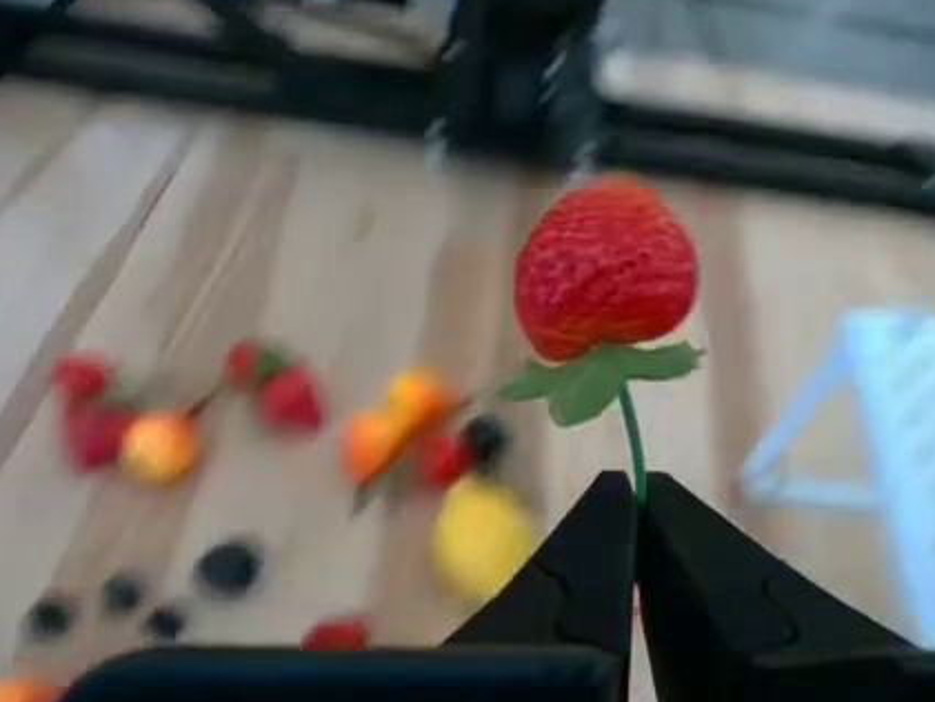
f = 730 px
Zoomed in at the bottom of this image and scrolling up, which of the red strawberry located at 287,396 or the dark berry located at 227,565 comes into view first?
=> the dark berry
Which side edge of the image is the dark berry not close to, right or left?
=> right
